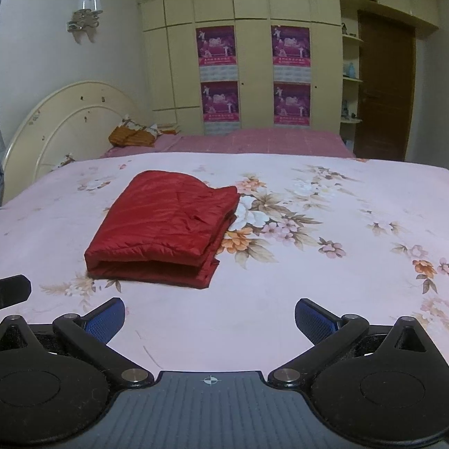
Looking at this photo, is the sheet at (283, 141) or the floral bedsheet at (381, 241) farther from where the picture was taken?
the sheet
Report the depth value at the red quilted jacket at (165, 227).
~43.6 centimetres
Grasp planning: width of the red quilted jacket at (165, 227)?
~22.9 centimetres
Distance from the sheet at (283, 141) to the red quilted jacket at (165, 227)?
~172.2 centimetres
